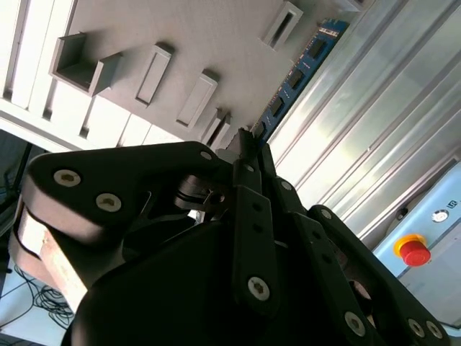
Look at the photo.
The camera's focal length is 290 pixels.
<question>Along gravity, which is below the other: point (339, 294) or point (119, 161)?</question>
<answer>Point (119, 161)</answer>
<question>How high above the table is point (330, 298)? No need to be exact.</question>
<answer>23 cm</answer>
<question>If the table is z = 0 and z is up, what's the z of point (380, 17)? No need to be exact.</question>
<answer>0 cm</answer>
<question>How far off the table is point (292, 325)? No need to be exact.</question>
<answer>24 cm</answer>
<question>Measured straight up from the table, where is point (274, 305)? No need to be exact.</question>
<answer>24 cm</answer>
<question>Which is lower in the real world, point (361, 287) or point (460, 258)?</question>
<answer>Point (460, 258)</answer>
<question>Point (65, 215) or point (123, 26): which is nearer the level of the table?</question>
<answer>Point (123, 26)</answer>
